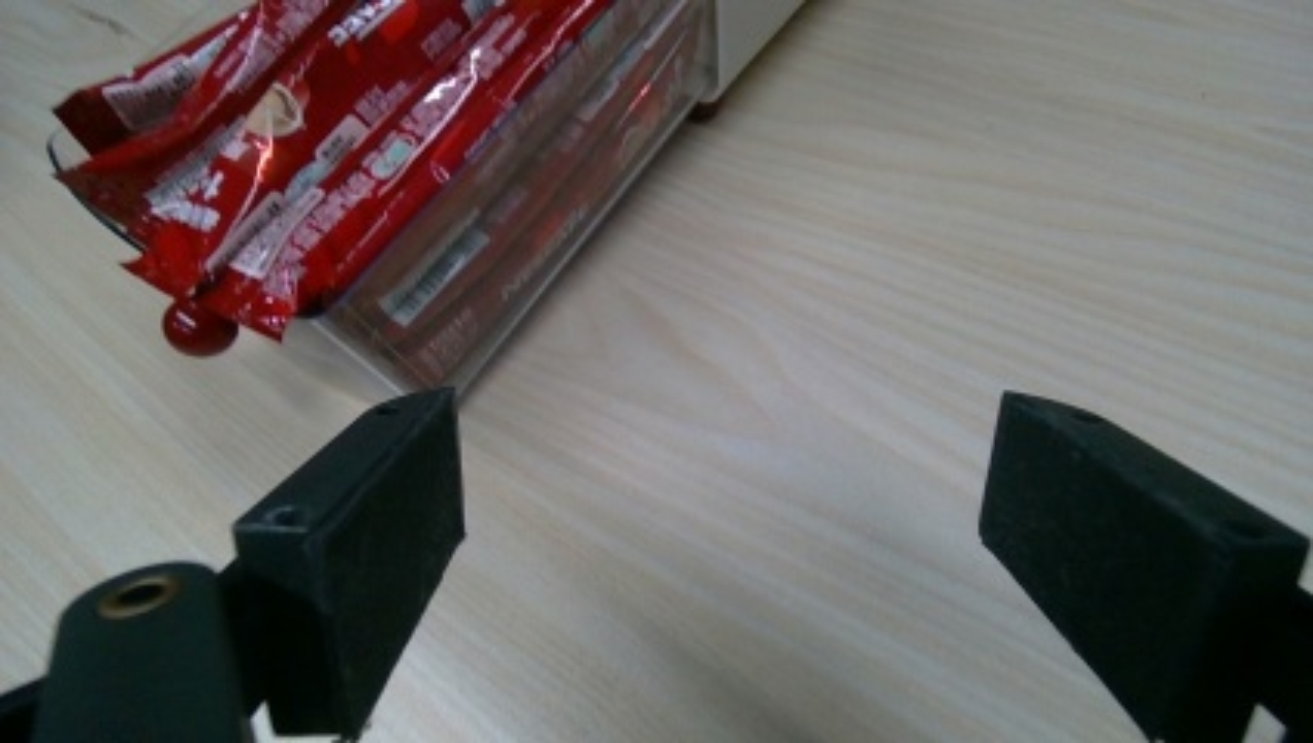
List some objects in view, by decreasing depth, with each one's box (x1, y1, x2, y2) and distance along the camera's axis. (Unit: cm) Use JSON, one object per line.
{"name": "red snack packet", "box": [393, 31, 697, 387], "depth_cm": 18.6}
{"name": "red snack packet", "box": [53, 12, 245, 155], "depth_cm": 18.5}
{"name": "red snack packet", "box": [130, 0, 489, 297], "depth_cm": 17.3}
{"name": "clear plastic box", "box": [282, 0, 715, 396], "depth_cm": 17.2}
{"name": "red snack packet", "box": [59, 0, 356, 238], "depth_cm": 17.0}
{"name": "red snack packet", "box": [347, 3, 694, 344], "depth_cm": 15.9}
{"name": "red snack packet", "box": [238, 0, 656, 337], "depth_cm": 15.9}

